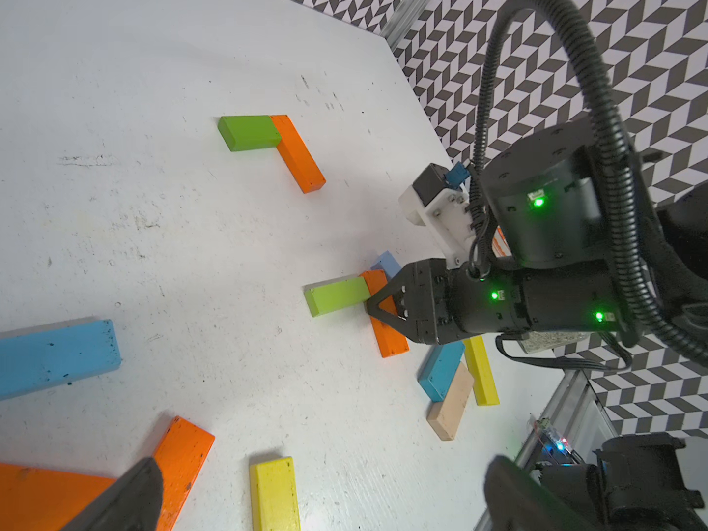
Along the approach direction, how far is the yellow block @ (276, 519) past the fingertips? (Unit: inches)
The yellow block @ (276, 519) is 2.6 inches ahead.
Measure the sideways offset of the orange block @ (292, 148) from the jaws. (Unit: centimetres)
Maybe 1.8 centimetres left.
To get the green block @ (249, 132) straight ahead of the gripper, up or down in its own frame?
Move up.
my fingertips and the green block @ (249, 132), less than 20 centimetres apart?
No
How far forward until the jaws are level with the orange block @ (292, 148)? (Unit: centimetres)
Roughly 33.4 centimetres.
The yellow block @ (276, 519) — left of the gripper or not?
Yes
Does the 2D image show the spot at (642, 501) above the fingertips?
No.
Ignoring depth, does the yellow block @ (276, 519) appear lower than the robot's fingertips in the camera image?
Yes.
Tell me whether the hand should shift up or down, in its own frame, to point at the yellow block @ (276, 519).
You'd move down.
